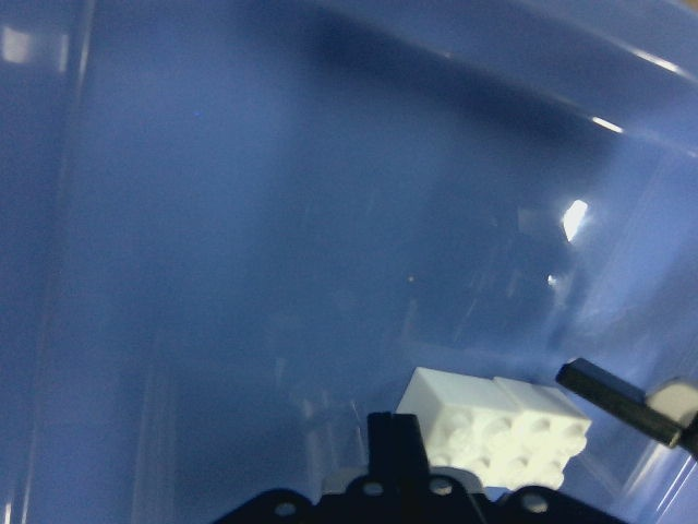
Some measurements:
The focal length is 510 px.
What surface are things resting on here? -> Smooth, shiny blue plastic
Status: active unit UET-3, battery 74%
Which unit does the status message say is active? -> UET-3
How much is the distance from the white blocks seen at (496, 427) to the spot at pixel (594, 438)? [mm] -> 83 mm
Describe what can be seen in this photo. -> The photo looks down into a mostly empty, shiny blue container. White toy bricks with round studs lie near the bottom, close to the dark parts of a gripper. Bright reflections show on the blue plastic.
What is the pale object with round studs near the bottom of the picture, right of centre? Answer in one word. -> Brick
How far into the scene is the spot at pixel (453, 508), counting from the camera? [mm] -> 106 mm
